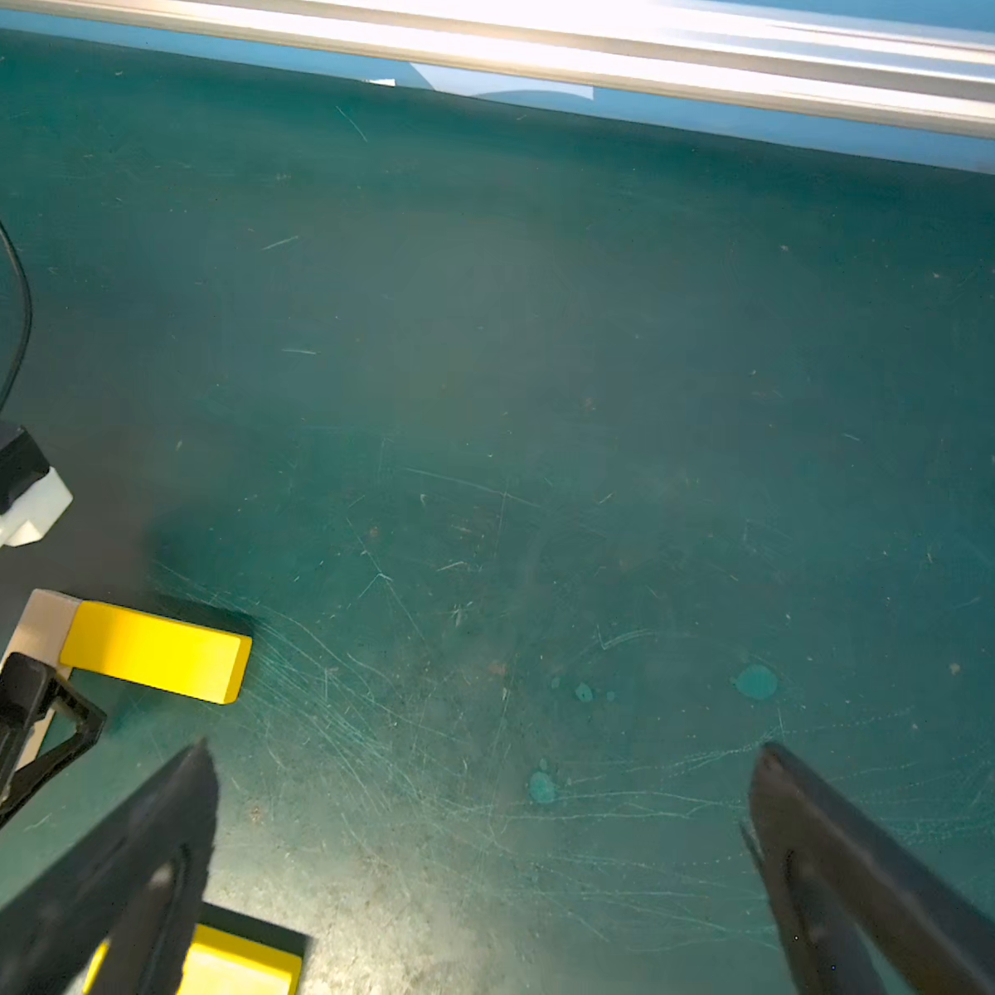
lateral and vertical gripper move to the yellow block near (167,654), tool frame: Left by 0.156 m, down by 0.112 m.
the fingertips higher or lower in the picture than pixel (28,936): Higher.
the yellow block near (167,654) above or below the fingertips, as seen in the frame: Above.
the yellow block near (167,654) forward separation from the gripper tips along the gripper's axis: 0.155 m.
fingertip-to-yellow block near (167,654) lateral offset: Left by 0.156 m.
